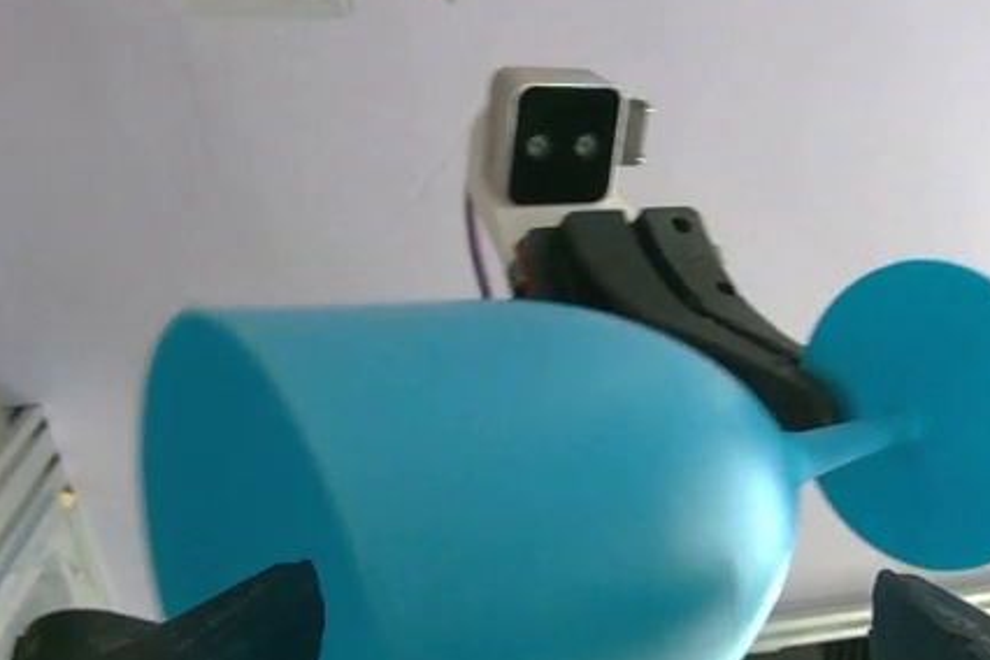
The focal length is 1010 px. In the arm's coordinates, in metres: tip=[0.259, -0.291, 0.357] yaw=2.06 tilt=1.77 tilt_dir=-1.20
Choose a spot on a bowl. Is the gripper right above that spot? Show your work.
Bowl: at (507, 524)
Where the gripper would land: left of the picture
Offset right in the picture ~ -0.001 m
Offset up in the picture ~ -0.020 m
Picture right, in the arm's axes = (cos(yaw), sin(yaw)) = (cos(2.06), sin(2.06)) = (-0.470, 0.883)
Picture up, in the arm's axes = (-sin(yaw), cos(yaw)) = (-0.883, -0.470)
Move = offset right * picture right + offset up * picture up = -0.001 * (-0.470, 0.883) + (-0.020) * (-0.883, -0.470) = (0.018, 0.009) m
Goal = tip + move = (0.259, -0.291) + (0.018, 0.009) = (0.277, -0.282) m
Distance to move = sqrt(0.018**2 + 0.009**2) = 0.02012 m
Lined up (within 0.02 m)? 0.02012 >= 0.02, so no
